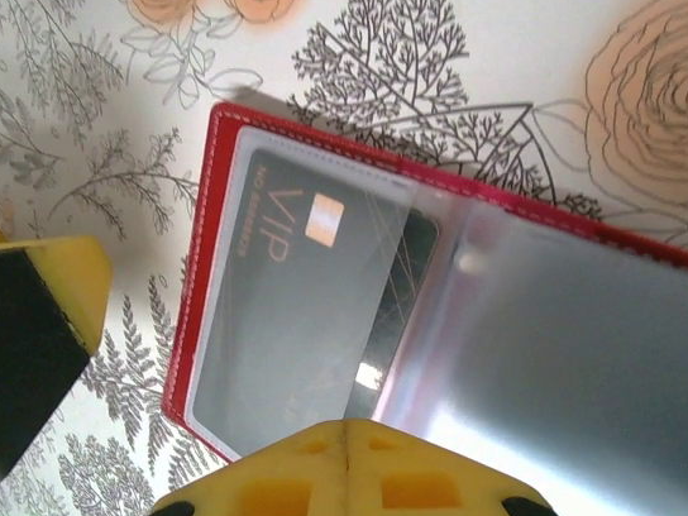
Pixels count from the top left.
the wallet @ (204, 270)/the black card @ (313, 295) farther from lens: the wallet
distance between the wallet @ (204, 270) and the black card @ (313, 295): 4.2 centimeters
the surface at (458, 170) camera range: 10.9 centimeters
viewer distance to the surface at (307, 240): 13.0 centimeters
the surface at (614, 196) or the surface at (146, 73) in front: the surface at (614, 196)
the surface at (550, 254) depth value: 9.9 centimeters
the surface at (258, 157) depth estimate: 13.6 centimeters
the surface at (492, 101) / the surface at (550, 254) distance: 3.4 centimeters
